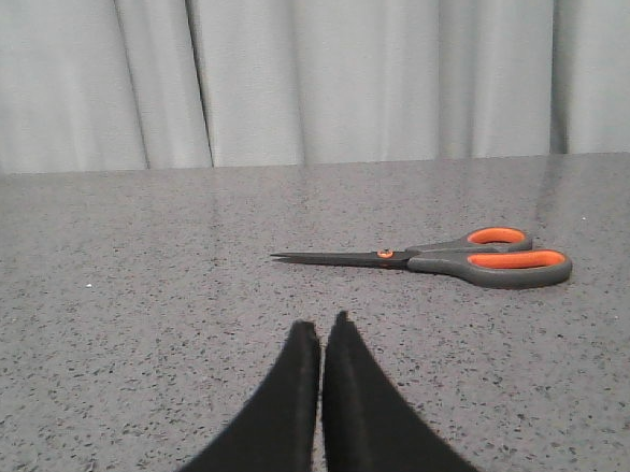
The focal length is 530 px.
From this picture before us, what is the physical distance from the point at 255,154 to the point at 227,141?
34 millimetres

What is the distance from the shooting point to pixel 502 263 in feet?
1.160

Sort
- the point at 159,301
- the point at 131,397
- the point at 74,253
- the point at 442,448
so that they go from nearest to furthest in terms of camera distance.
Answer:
1. the point at 442,448
2. the point at 131,397
3. the point at 159,301
4. the point at 74,253

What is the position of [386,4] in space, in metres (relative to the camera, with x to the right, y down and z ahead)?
(0.075, -0.242, 0.545)

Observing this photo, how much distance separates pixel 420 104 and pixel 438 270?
0.289m

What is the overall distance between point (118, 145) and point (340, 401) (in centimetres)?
56.8

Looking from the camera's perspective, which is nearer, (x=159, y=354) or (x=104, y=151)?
(x=159, y=354)

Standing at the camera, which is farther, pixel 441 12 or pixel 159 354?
pixel 441 12

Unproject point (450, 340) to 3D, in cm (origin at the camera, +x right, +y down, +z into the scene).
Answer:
(7.4, 5.7, 29.2)

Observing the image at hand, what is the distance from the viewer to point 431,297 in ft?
1.098

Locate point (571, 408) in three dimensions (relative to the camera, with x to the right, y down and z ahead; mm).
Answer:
(115, 77, 242)

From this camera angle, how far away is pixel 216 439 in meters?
0.073

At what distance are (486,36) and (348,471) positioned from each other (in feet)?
1.904

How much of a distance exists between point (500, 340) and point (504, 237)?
131mm

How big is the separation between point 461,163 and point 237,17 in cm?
29.4

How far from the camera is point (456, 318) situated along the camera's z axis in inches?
12.23

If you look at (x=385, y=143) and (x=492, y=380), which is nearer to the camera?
(x=492, y=380)

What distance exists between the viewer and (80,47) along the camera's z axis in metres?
0.552

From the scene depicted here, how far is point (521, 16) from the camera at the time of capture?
0.557m

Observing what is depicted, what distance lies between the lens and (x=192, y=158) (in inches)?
23.75

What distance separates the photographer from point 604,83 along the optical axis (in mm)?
589

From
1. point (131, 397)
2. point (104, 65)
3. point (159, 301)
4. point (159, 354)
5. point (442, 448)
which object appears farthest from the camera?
point (104, 65)

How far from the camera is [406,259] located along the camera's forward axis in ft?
1.202
